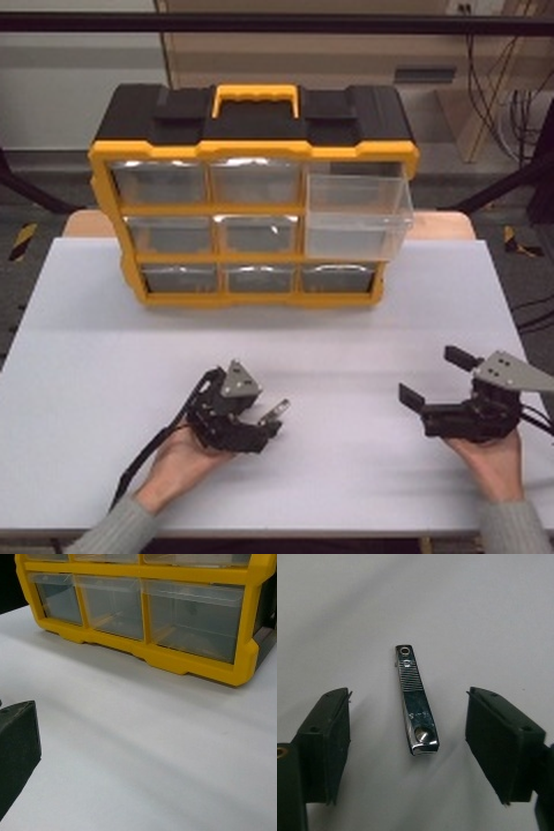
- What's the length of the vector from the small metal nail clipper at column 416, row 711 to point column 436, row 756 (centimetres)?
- Around 2.2 centimeters.
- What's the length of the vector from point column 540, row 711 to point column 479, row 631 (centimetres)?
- Around 5.3 centimeters.
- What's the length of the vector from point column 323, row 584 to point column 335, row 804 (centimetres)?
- Around 12.1 centimeters.
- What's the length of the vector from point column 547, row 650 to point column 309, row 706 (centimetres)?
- Around 13.3 centimeters.
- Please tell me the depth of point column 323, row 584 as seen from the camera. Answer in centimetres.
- I'd say 14.2 centimeters.
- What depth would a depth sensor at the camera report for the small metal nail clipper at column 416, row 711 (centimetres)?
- Estimated at 11.0 centimeters.
